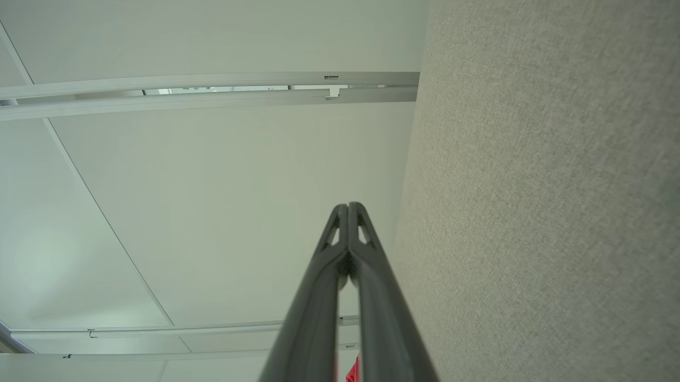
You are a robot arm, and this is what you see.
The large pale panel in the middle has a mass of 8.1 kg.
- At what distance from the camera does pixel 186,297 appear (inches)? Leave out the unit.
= 42.0
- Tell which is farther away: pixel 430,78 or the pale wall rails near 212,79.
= pale wall rails near 212,79
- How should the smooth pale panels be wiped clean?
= Gently, with a soft cloth.
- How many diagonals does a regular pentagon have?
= A regular pentagon has five diagonals.
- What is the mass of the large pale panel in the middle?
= The large pale panel in the middle has a mass of 8.1 kg.
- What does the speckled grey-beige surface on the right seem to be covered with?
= Woven fabric or something similar.
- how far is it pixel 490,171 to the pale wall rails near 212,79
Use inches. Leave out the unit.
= 27.1
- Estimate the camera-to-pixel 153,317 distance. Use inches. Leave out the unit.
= 42.8
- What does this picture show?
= A dark two-fingered gripper with its tips together points toward a speckled grey-beige surface beside pale panels and rails, with a bit of something red near the bottom edge.
